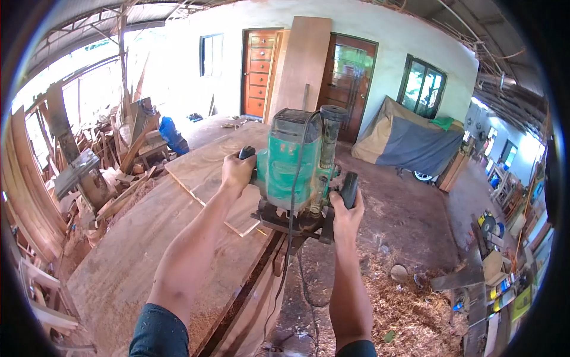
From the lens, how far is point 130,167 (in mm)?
1989

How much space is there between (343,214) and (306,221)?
0.098 m

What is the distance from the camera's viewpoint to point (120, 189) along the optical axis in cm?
167.8

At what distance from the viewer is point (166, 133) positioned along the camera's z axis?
2148 mm

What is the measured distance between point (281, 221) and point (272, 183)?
11.0cm

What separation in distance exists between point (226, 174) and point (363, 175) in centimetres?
286.6

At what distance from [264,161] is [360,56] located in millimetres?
3517

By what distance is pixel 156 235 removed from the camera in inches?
31.09

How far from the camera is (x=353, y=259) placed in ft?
1.102

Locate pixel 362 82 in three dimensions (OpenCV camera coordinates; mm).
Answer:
(1486, -1804, 2730)

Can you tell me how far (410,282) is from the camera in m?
1.352

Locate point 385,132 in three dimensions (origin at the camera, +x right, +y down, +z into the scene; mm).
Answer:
(1679, -788, 2490)

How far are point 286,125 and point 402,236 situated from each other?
91.17 inches

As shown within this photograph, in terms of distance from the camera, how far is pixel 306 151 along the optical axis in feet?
0.970

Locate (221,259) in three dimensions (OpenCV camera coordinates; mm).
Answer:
(-274, 356, 756)

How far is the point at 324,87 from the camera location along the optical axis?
2.836 meters

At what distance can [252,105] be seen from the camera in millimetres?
4225
